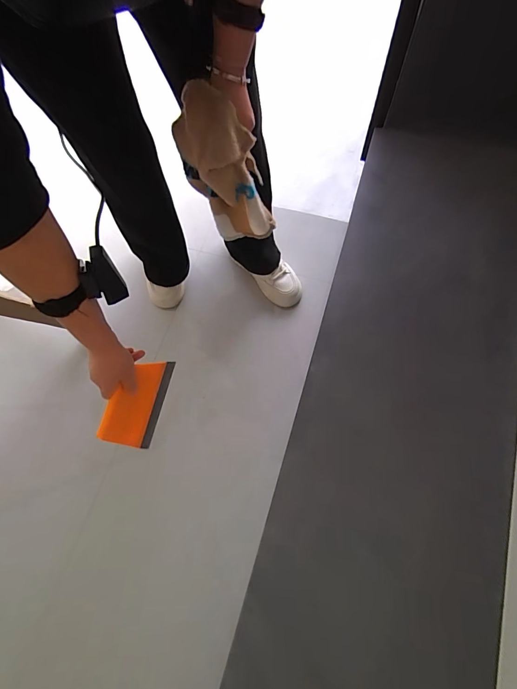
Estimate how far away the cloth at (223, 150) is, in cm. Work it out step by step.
Edges: (188, 81), (257, 238)
True span ≈ 29.1 cm
Apparent span = √((257 − 188)² + (238 − 81)²) = 171 px
Focal length ≈ 340 px
Depth = focal length × true span ÷ apparent span = 340 × 29.1 ÷ 171 = 57.9 cm
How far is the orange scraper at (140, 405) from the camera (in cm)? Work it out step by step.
Edges: (147, 362), (121, 445)
True span ≈ 15.5 cm
Apparent span = √((147 − 121)² + (445 − 362)²) = 87 px
Depth = focal length × true span ÷ apparent span = 340 × 15.5 ÷ 87 = 60.6 cm
